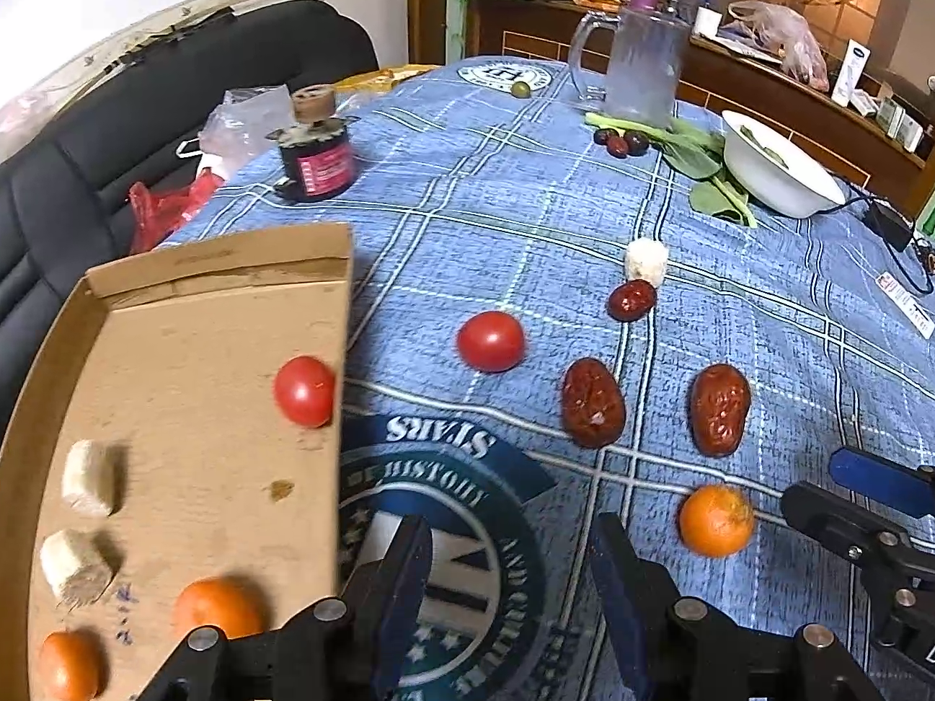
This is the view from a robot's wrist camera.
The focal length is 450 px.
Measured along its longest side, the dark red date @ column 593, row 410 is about 42 millimetres.
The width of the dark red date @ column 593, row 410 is 28 millimetres.
